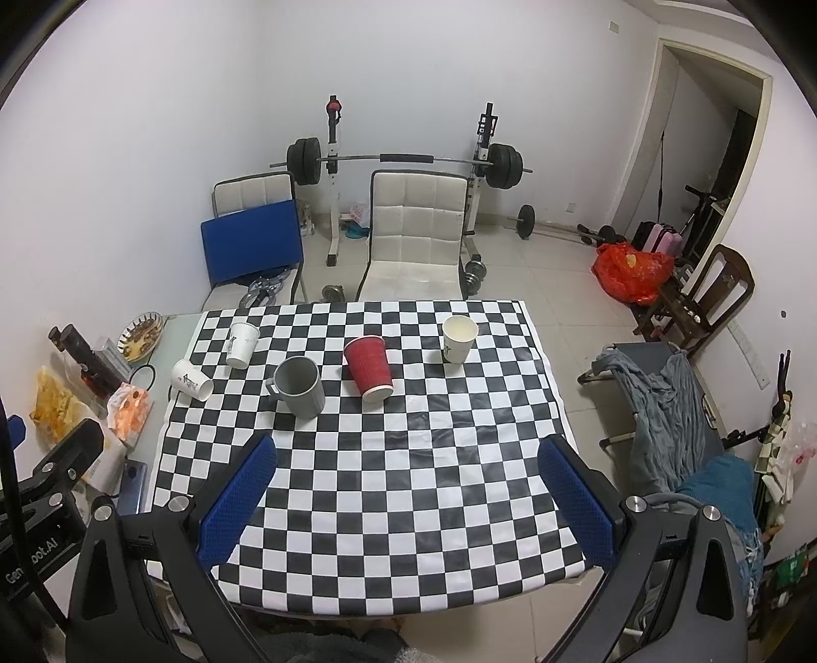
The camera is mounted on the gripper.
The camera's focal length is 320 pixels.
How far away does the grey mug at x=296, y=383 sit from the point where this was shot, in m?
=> 0.58m
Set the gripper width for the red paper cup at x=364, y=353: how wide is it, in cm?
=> 7cm
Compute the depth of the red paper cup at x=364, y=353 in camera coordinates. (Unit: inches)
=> 24in
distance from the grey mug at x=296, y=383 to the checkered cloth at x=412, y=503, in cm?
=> 31cm
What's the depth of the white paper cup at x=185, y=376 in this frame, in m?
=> 0.56m
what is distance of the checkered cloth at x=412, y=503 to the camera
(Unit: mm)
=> 503mm
